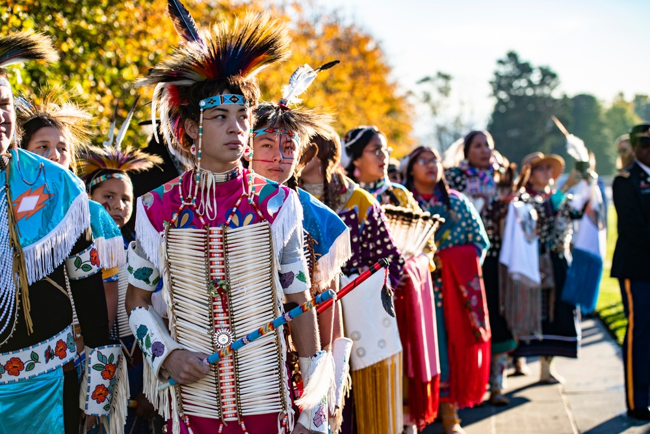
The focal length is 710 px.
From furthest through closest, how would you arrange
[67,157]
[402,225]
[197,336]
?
[402,225]
[67,157]
[197,336]

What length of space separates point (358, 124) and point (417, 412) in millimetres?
14792

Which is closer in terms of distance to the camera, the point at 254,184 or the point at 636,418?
the point at 254,184

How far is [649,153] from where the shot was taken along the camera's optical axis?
219 inches

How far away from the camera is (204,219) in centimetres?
256

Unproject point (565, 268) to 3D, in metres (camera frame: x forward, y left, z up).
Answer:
(7.23, -2.44, -0.52)

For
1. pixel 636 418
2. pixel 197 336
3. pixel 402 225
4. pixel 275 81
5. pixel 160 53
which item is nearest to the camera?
pixel 197 336

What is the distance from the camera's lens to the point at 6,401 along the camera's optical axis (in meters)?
2.41

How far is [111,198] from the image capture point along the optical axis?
380 cm

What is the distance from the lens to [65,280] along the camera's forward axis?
2596mm

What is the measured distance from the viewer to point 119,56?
619cm

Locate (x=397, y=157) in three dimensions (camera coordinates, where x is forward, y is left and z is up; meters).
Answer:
(28.06, -2.85, 2.35)

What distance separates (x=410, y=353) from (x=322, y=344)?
1.86m

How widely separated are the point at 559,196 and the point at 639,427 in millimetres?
2826

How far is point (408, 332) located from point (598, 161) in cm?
6337

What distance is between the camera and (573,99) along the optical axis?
6347cm

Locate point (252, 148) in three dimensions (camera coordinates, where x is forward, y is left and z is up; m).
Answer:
(3.09, 0.31, 0.30)

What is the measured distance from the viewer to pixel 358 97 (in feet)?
68.9

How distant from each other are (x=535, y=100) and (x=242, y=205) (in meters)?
56.3

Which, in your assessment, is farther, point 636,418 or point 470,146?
point 470,146

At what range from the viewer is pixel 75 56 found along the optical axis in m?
5.79

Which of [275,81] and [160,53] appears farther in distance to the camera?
[275,81]

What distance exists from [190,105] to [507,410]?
4448mm
